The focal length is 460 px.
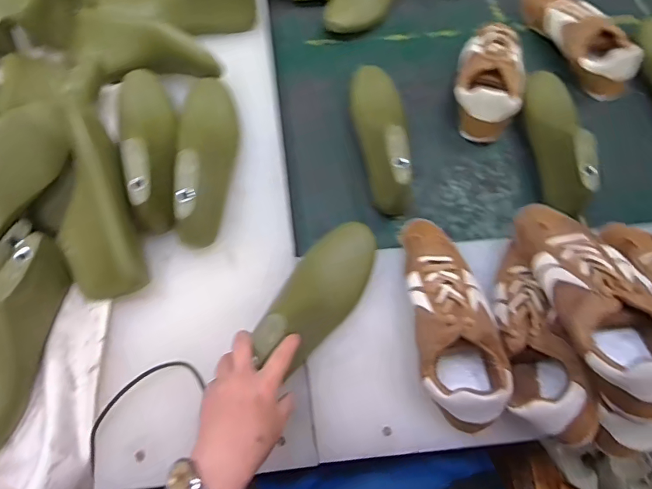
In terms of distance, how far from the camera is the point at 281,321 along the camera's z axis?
465 mm

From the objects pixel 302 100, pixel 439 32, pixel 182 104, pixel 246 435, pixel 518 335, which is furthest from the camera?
pixel 439 32

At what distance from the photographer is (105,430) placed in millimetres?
487

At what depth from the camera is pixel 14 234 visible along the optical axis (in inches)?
19.82

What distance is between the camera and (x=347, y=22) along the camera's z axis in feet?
2.659

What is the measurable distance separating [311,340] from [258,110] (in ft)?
1.126

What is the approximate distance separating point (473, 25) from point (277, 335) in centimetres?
72.4

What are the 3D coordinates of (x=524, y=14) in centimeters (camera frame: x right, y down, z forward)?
(35.2, -41.1, 84.6)

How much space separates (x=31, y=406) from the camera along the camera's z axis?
1.599ft

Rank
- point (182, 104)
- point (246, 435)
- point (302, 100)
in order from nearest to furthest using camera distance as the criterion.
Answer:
point (246, 435) < point (182, 104) < point (302, 100)

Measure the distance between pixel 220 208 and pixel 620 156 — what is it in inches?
26.01

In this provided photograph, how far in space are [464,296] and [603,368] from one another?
14.3cm

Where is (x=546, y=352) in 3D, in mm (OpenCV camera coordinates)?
(228, 112, 495)

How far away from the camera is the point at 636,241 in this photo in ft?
1.782

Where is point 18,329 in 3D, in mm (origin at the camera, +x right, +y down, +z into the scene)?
(-338, 94, 475)

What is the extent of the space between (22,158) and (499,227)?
636mm

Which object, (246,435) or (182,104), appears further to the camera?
(182,104)

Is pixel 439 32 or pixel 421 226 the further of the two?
pixel 439 32

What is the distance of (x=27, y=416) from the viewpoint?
0.481m

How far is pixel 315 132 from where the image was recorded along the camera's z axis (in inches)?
28.25

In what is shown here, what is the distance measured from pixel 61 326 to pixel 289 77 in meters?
0.513

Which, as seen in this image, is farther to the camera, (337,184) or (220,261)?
(337,184)

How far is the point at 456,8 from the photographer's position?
2.881 ft
